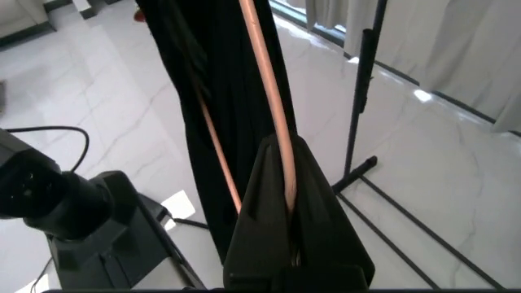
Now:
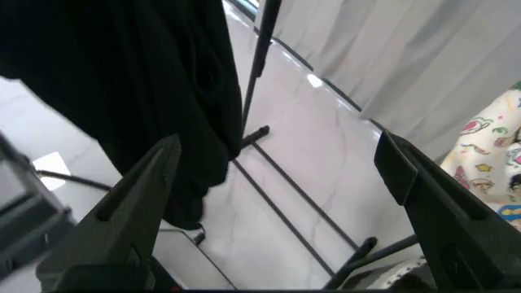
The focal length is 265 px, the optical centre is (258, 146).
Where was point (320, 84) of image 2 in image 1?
[430, 98]
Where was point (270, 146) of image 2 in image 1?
[381, 178]
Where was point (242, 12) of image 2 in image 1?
[330, 41]
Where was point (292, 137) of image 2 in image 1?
[406, 165]
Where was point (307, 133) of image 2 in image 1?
[424, 159]
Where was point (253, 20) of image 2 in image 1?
[342, 46]
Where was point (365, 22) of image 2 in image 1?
[482, 18]
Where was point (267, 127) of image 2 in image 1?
[374, 157]
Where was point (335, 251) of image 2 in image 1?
out of view
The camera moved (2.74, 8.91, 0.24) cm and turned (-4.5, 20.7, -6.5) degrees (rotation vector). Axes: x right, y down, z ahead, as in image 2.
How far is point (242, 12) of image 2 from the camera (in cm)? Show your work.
Same point in image 1: (330, 41)
Lens distortion: small
With the camera's turn undone = (330, 41) rotated by (4.5, -20.7, 6.5) degrees = (246, 24)
Disparity in y = 24 − 12 = 12 px
Pixels from centre = 24 − 146 = -122 px
Depth = (focal length × move down − pixels from centre × move ahead) / disparity = (265 × 8.91 − (-122) × 0.24) / 12 = (2361.15 − (-29.28)) / 12 = 2390.43 / 12 = 199.2 cm
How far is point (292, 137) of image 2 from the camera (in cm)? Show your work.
Same point in image 1: (406, 165)
Lens distortion: small
With the camera's turn undone = (406, 165) rotated by (4.5, -20.7, 6.5) degrees = (296, 153)
Disparity in y = 153 − 137 = 16 px
Pixels from centre = 153 − 146 = 7 px
Depth = (focal length × move down − pixels from centre × move ahead) / disparity = (265 × 8.91 − 7 × 0.24) / 16 = (2361.15 − 1.68) / 16 = 2359.47 / 16 = 147.5 cm
